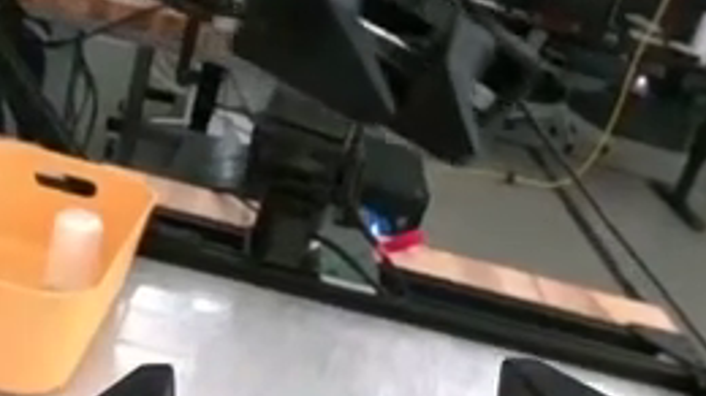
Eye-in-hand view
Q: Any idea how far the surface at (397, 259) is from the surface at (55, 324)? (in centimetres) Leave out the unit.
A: 39.9
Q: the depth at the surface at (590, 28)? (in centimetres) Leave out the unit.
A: 417.4
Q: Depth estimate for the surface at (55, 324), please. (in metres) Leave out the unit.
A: 0.466
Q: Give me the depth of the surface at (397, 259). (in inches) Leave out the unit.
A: 31.9
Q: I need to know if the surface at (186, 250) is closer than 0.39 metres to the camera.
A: no
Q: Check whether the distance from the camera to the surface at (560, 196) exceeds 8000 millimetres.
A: no
